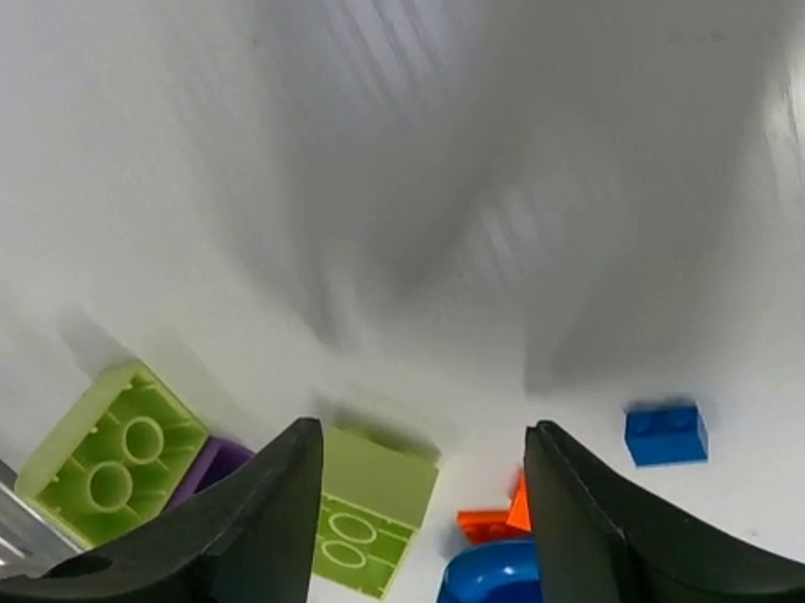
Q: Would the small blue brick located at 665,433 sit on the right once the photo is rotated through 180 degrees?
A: No.
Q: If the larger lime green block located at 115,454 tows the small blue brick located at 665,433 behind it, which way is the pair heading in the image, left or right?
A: Left.
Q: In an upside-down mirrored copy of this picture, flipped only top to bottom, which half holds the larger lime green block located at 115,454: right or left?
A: Left.
